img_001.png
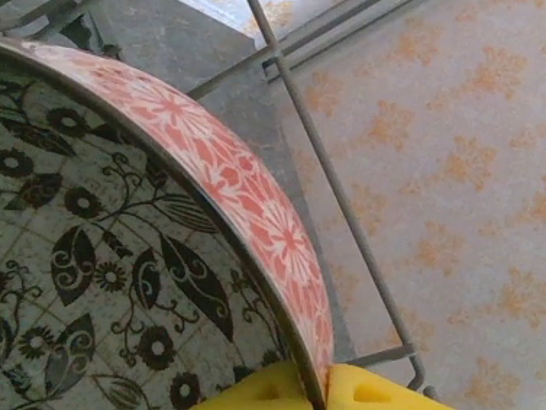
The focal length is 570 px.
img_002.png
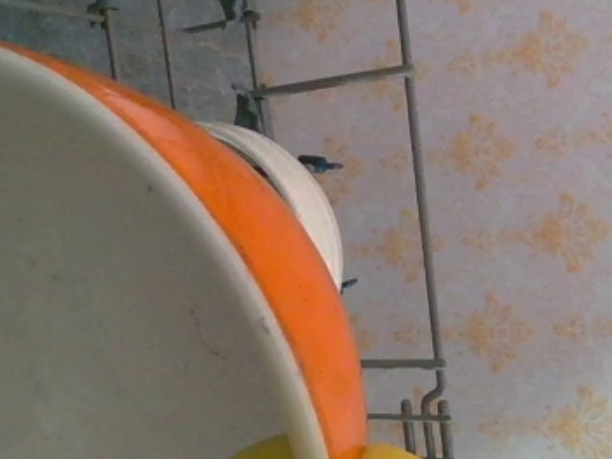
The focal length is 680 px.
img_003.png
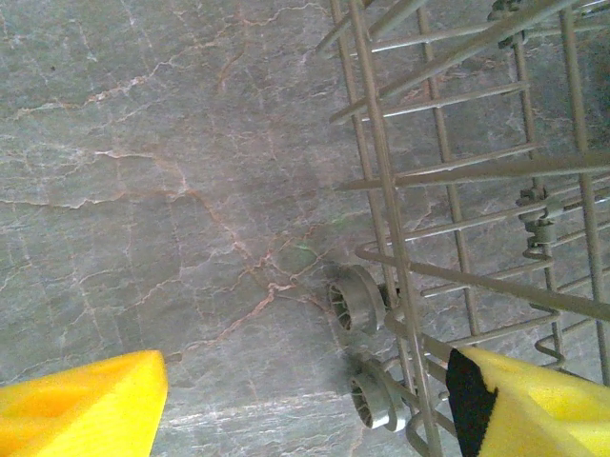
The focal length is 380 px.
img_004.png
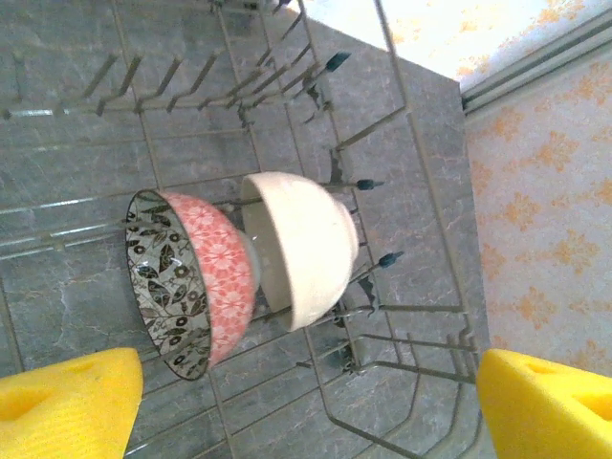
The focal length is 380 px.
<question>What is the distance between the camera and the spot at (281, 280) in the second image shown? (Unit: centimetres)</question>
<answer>7.8 cm</answer>
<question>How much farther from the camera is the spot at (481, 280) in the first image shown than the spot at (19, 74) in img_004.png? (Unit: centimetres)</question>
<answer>26.0 cm</answer>
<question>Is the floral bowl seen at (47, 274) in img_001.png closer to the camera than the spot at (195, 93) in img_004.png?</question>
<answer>yes</answer>
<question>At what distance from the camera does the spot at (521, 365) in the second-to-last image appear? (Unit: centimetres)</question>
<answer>7.9 cm</answer>
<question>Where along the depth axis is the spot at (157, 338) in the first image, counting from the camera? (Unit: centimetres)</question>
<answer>14.1 cm</answer>
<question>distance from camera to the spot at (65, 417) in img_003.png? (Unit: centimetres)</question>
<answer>6.2 cm</answer>
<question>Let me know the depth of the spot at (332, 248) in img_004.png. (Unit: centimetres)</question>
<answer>24.0 cm</answer>
